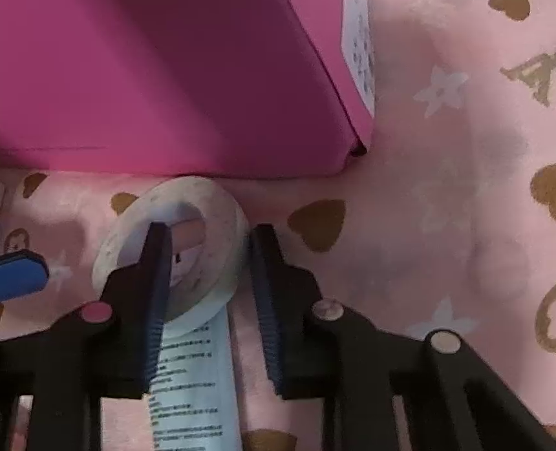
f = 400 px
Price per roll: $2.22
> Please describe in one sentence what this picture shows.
The dark jaws of a gripper are positioned on either side of a whitish ring-shaped roll, with a bright pink box behind it and a pale strip bearing printed lines below it.
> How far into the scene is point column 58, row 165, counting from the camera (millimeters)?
Point column 58, row 165 has a depth from the camera of 162 mm.
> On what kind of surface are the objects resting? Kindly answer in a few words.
A pink patterned cloth-like surface
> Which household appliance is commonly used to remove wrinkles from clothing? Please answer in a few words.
A clothes iron
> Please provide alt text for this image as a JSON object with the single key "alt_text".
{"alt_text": "Dark gripper jaws around a whitish ring-shaped roll, beside a bright pink box"}
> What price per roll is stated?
The stated price is $2.22 per roll.
